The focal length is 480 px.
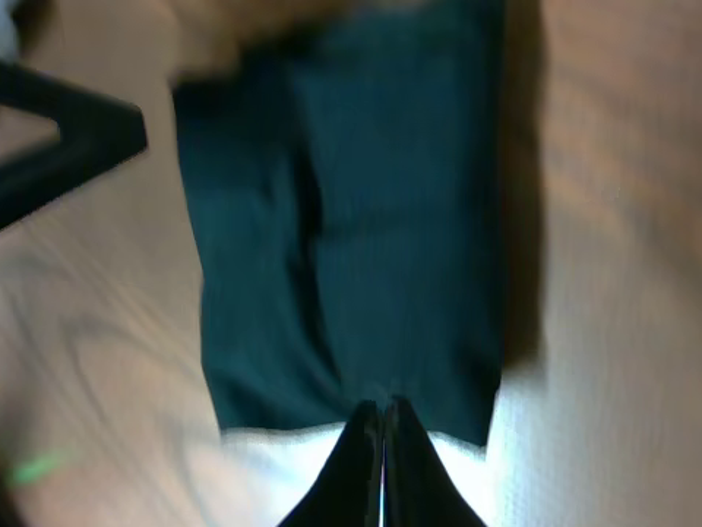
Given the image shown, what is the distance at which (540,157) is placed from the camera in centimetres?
19.0

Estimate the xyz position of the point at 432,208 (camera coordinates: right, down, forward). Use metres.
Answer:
(0.033, -0.022, 0.191)

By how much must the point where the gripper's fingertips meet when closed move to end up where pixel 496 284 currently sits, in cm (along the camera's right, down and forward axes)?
(5.2, -2.6, 9.3)

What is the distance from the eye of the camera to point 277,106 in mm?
219

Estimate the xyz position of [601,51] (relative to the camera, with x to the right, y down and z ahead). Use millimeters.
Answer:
(98, -83, 178)

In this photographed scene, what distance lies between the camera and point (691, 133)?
165 millimetres

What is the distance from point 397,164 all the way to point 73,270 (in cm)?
24.9

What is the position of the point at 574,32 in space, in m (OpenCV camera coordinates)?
(0.089, -0.092, 0.182)

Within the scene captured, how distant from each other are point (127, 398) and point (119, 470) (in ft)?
0.160

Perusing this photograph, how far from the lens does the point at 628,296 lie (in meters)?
0.176

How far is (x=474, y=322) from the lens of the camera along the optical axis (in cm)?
18.6

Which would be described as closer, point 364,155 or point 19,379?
point 364,155

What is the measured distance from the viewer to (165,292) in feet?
0.956

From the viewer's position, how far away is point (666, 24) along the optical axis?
0.549 feet

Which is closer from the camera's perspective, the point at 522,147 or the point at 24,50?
the point at 522,147

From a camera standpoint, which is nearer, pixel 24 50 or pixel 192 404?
pixel 192 404

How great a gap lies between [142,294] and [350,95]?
0.602 ft

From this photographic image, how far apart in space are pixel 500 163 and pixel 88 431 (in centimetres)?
31.4

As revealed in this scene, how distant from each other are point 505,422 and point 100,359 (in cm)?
26.0

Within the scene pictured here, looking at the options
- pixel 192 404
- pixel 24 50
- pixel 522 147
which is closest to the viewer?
pixel 522 147

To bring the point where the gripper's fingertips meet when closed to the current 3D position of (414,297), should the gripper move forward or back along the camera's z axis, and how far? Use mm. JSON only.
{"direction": "forward", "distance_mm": 98}

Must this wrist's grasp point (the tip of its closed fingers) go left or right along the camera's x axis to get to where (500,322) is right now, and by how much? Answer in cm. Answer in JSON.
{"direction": "right", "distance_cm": 5.5}

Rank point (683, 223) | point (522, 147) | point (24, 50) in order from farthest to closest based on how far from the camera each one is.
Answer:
point (24, 50) > point (522, 147) > point (683, 223)

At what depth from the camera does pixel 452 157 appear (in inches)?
7.41

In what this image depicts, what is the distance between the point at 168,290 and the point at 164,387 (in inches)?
2.32

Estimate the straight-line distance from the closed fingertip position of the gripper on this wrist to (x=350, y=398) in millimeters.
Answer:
116

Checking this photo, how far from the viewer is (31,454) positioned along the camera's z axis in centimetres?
35.9
